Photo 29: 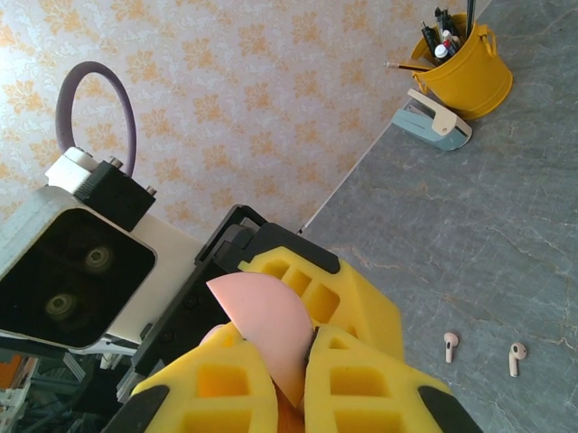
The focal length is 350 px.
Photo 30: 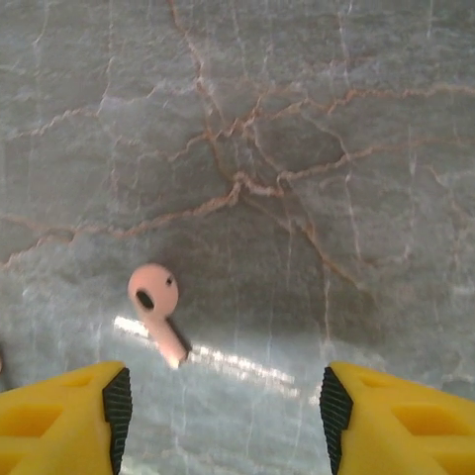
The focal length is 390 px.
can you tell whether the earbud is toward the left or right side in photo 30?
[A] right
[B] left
[B]
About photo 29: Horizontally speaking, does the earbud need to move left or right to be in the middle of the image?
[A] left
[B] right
[A]
